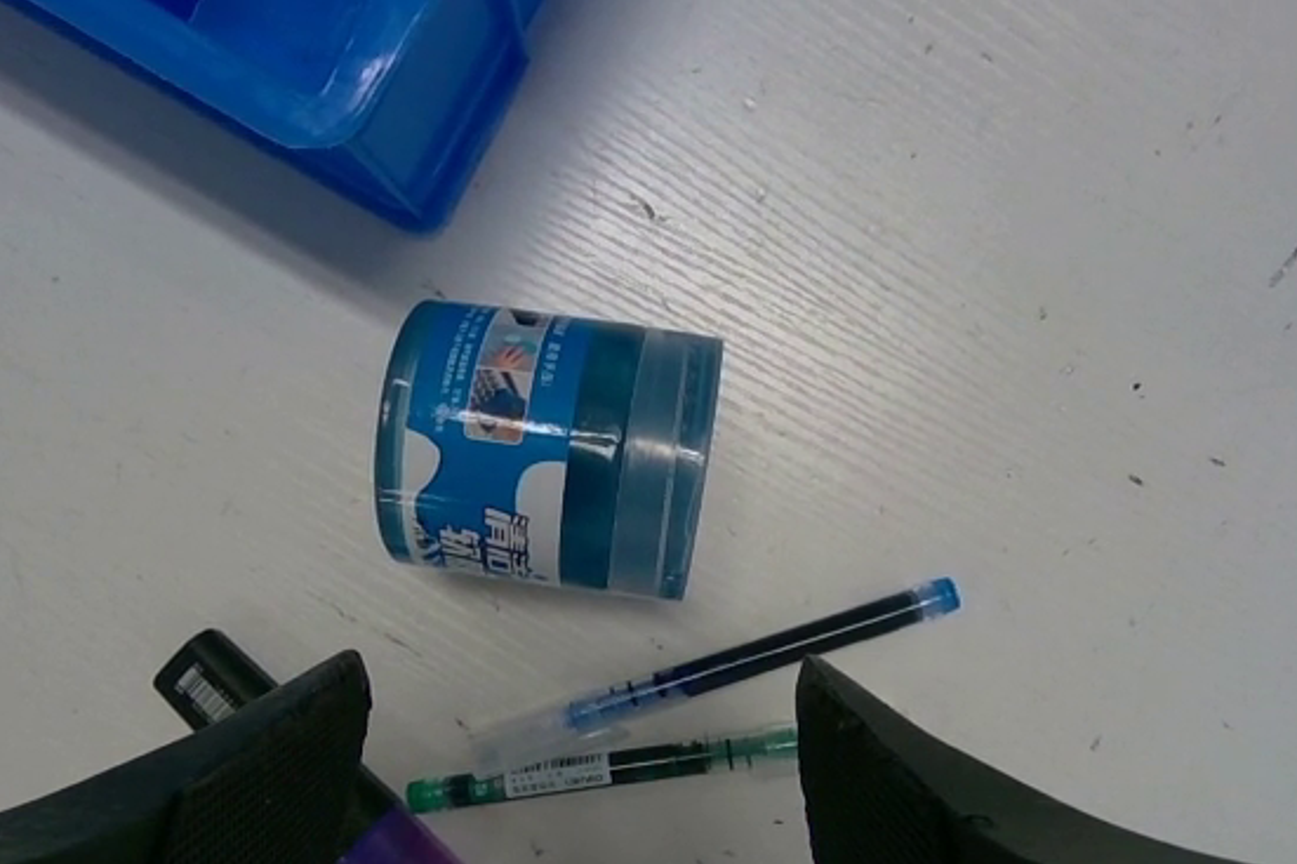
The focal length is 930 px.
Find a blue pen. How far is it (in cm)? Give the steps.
Pixel: (551, 733)
Edges: (474, 758), (959, 599)
Size in pixels = √((959 − 474)² + (758 − 599)²) = 510 px
Real size ≈ 14.2 cm
Distance = focal length × real size ÷ size in pixels = 930 × 14.2 ÷ 510 = 25.9 cm
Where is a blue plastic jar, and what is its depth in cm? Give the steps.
Pixel: (540, 439)
Edges: (380, 425), (704, 470)
Size in pixels = √((704 − 380)² + (470 − 425)²) = 327 px
Real size ≈ 6.9 cm
Distance = focal length × real size ÷ size in pixels = 930 × 6.9 ÷ 327 = 19.6 cm
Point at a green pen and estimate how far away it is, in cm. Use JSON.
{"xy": [735, 752], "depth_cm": 25.9}
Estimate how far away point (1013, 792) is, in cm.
9.2
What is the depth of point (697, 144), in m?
0.245
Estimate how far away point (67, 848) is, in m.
0.073
